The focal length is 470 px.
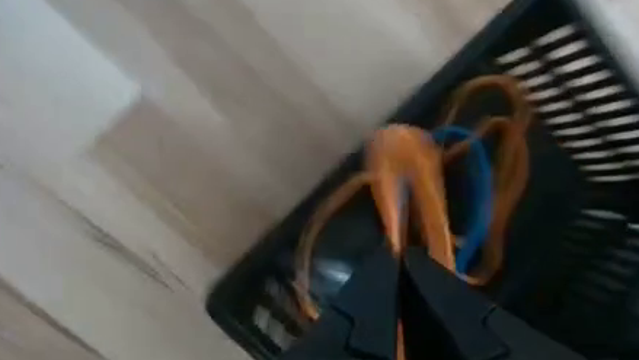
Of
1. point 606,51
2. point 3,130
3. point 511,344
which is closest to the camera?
point 511,344

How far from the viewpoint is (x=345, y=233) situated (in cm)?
20.0

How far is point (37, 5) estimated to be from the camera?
0.613ft

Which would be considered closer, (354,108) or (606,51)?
(606,51)

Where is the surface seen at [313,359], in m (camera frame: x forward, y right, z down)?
(0.059, -0.001, 0.022)

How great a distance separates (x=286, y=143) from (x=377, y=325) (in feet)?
0.455

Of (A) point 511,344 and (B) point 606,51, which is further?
(B) point 606,51

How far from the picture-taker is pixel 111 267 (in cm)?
19.6

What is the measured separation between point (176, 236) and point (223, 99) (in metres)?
0.059

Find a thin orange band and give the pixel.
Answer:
(408, 182)

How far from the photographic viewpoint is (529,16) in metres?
0.161

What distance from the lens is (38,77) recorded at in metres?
0.188

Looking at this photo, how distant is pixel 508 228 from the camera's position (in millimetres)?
210

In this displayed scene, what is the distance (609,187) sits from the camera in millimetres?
202

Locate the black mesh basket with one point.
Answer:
[569, 232]

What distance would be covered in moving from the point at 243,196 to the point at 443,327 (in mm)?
141

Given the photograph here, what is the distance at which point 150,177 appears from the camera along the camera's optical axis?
19.5 cm

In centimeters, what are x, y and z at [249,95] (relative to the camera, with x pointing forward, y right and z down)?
(19.7, -2.8, -3.5)

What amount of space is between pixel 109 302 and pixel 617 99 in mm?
211
